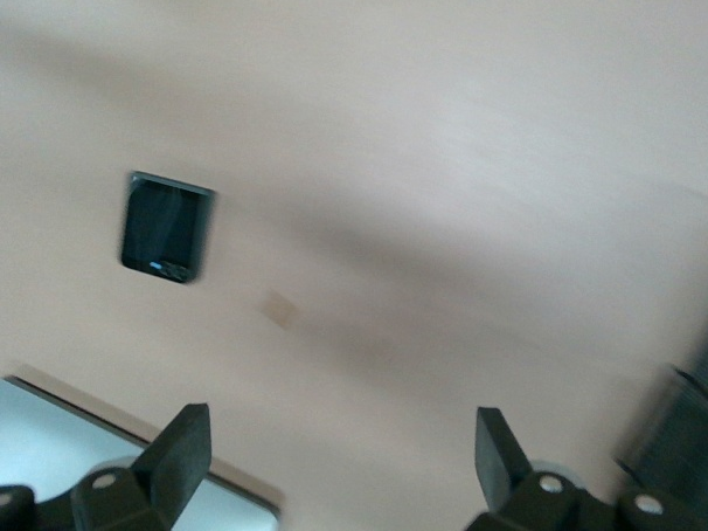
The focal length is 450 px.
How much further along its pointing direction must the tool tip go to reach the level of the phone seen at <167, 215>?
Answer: 9.0 in
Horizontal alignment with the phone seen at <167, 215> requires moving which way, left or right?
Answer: left
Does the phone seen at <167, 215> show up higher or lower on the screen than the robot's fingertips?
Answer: higher
